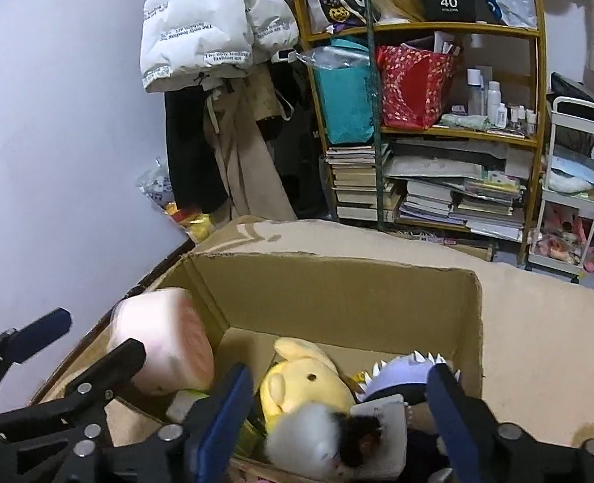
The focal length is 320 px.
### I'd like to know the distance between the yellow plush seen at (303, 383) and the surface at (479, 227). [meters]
0.914

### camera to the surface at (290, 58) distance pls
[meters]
0.834

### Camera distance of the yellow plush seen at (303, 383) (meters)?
0.203

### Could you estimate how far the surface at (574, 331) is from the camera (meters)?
0.230

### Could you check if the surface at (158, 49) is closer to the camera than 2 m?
Yes.

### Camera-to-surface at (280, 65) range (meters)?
1.018

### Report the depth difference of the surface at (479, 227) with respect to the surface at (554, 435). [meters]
0.741

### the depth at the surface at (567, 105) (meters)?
0.534

